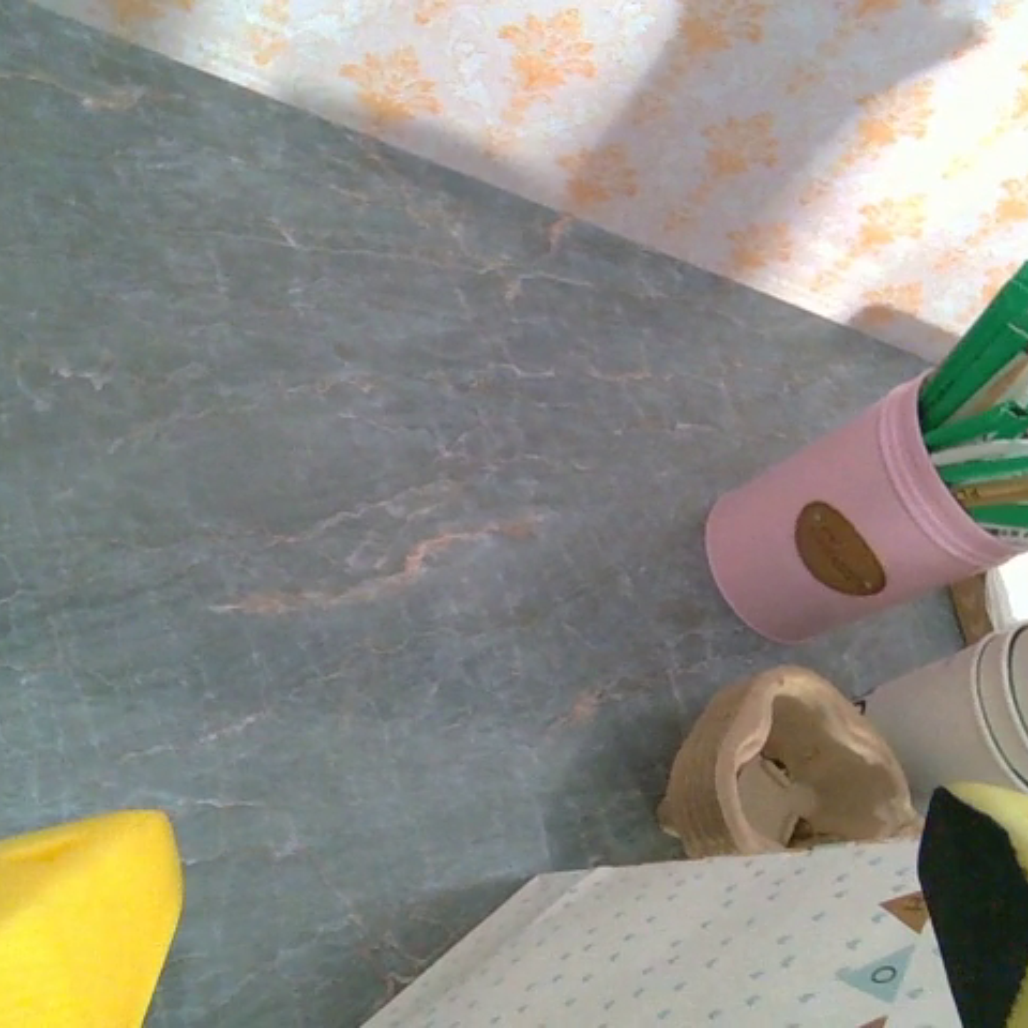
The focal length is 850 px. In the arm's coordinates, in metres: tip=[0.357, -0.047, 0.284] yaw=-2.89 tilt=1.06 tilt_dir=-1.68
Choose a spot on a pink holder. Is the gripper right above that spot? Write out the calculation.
Pink holder: at (887, 482)
Where the gripper would land: (153, 931)
Error right in the image ≈ 0.271 m
Error up in the image ≈ 0.195 m
Image right, in the arm's axes = (cos(yaw), sin(yaw)) = (cos(-2.89), sin(-2.89)) = (-0.969, -0.249)
Image up, in the arm's axes = (-sin(yaw), cos(yaw)) = (0.249, -0.969)
Move = error right * image right + error up * image up = 0.271 * (-0.969, -0.249) + 0.195 * (0.249, -0.969) = (-0.214, -0.256) m
New position = tip + move = (0.357, -0.047) + (-0.214, -0.256) = (0.143, -0.303) m
Distance to move = sqrt((-0.214)^2 + (-0.256)^2) = 0.334 m
Lined up (within 0.02 m)? 0.334 >= 0.02, so no
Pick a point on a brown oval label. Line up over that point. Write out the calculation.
Brown oval label: at (840, 549)
Where the gripper would land: (153, 931)
Error right in the image ≈ 0.283 m
Error up in the image ≈ 0.181 m
Image right, in the arm's axes = (cos(yaw), sin(yaw)) = (cos(-2.89), sin(-2.89)) = (-0.969, -0.249)
Image up, in the arm's axes = (-sin(yaw), cos(yaw)) = (0.249, -0.969)
Move = error right * image right + error up * image up = 0.283 * (-0.969, -0.249) + 0.181 * (0.249, -0.969) = (-0.229, -0.246) m
New position = tip + move = (0.357, -0.047) + (-0.229, -0.246) = (0.128, -0.293) m
Distance to move = sqrt((-0.229)^2 + (-0.246)^2) = 0.336 m
Lined up already (within 0.02 m)? 0.336 >= 0.02, so no
